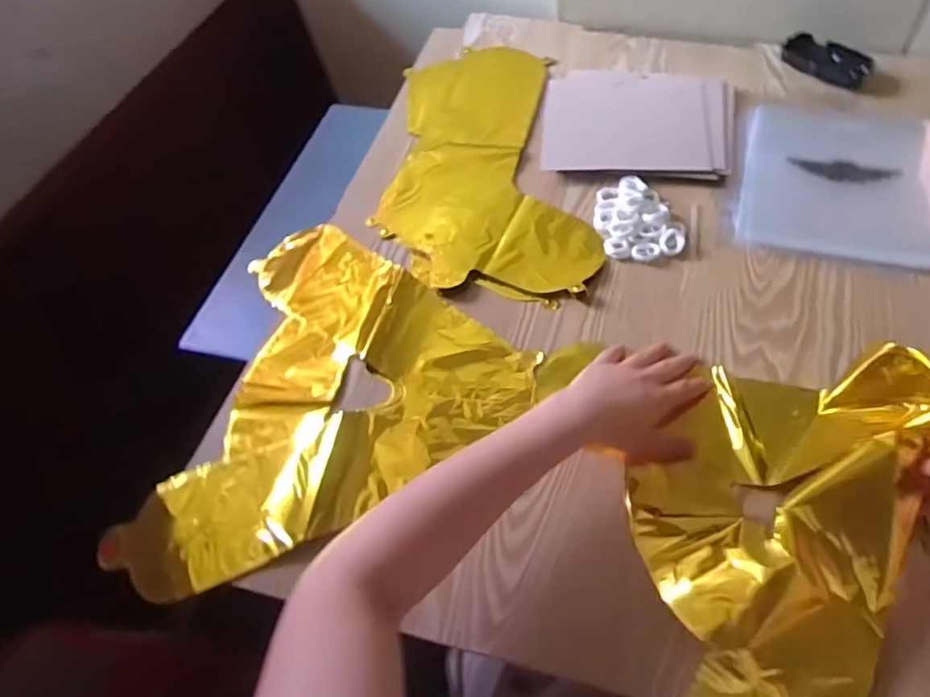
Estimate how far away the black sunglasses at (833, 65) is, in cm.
75.4
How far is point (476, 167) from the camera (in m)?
0.686
